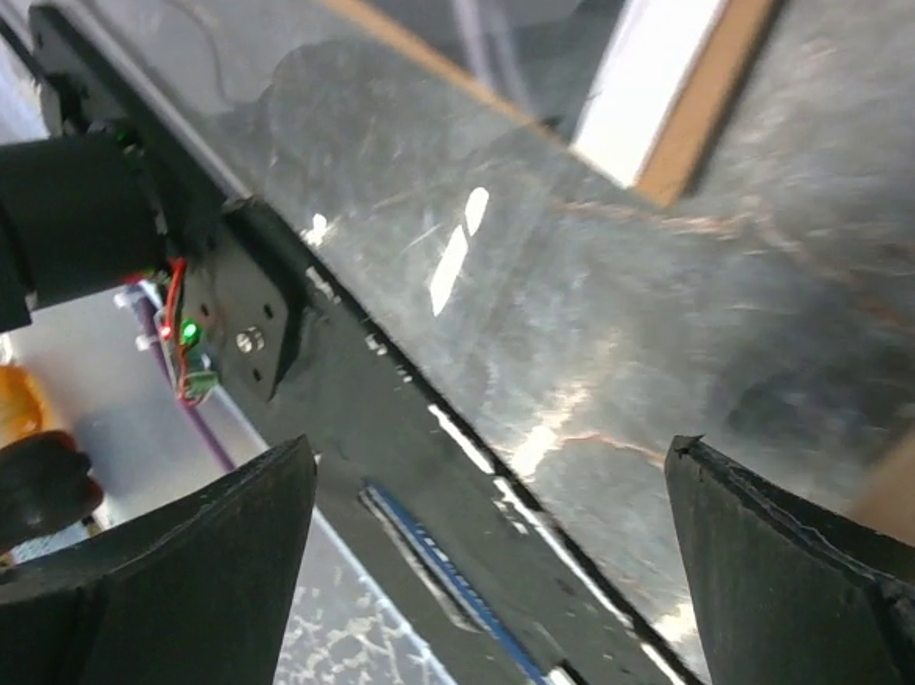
**Question:** Determine if the end effector, advanced 5.6 centimeters along its pointing direction, would still be short of the black mounting plate located at (308,359).
**Answer:** Yes

**Question:** The gripper needs to line up with the black mounting plate located at (308,359); what side-to-side move does that take? Use cm.
**Answer:** Left by 7.2 centimeters

